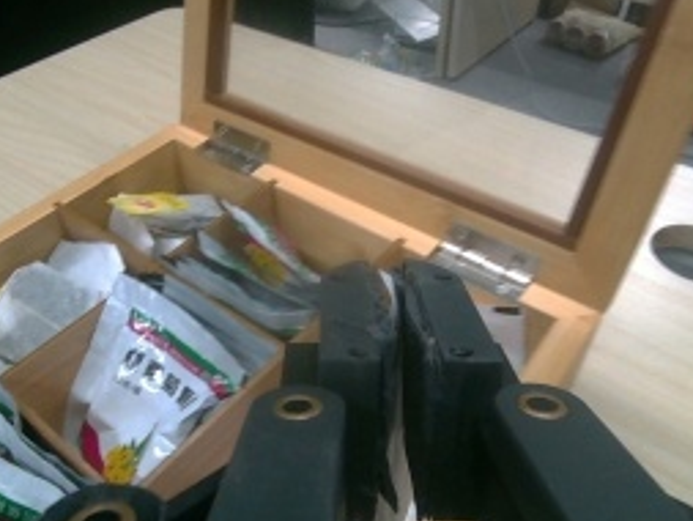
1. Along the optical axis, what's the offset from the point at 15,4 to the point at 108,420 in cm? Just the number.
-65.8
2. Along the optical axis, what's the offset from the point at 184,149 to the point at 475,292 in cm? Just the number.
-7.3
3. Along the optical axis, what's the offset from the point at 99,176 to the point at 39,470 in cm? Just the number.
-10.8
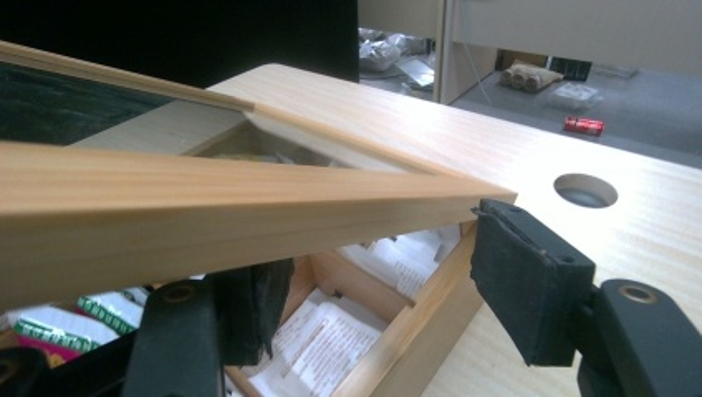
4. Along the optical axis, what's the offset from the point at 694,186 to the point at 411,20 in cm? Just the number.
136.7
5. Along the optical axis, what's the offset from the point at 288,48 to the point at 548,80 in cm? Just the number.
66.1
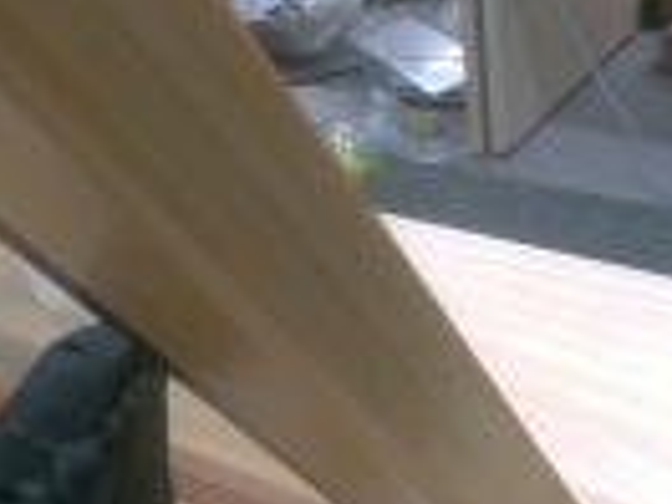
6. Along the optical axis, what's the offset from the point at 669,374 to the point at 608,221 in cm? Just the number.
126.5
